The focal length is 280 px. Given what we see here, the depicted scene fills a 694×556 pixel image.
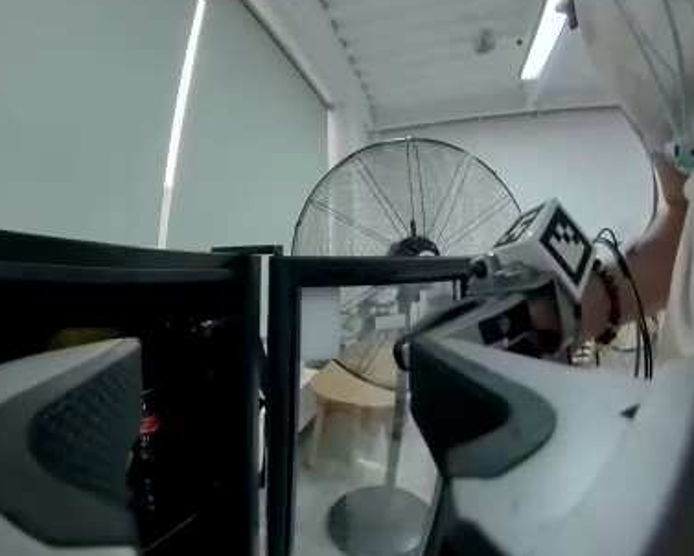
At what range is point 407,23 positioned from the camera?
1731mm

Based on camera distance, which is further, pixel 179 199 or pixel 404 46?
pixel 404 46

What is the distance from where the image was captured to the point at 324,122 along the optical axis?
2.339 meters

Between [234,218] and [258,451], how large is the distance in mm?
1049

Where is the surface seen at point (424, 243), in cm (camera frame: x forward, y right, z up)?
(89.6, 24.6, 10.2)

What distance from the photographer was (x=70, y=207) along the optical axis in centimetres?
51.5

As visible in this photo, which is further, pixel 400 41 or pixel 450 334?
pixel 400 41

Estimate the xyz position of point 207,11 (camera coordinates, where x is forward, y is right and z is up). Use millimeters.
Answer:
(821, -614, 1265)

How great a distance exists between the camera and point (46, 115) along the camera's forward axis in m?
0.378

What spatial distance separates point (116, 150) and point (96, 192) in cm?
16.2

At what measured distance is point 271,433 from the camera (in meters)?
0.369

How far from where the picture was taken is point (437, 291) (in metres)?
0.514

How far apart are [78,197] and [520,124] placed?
13.228 ft

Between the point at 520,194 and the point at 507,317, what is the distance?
11.354 feet

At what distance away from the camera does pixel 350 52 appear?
6.710 feet

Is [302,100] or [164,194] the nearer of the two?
[164,194]

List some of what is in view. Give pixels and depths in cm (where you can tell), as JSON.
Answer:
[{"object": "open fridge", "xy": [52, 275], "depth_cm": 13.0}, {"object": "glass fridge door", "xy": [358, 440]}, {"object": "pedestal fan", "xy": [413, 210], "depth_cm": 88.3}]

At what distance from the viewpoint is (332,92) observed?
220.3 centimetres
